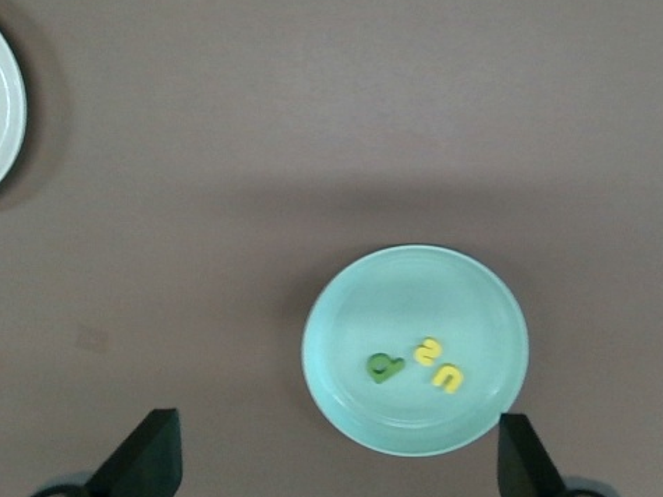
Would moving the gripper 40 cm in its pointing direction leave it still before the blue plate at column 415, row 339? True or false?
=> false
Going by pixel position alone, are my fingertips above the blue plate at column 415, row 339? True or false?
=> false
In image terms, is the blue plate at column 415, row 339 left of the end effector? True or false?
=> false
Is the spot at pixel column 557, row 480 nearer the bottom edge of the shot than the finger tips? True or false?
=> true
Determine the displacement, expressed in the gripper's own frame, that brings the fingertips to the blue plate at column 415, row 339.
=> 4.6 cm to the right, 8.0 cm down, 32.7 cm forward
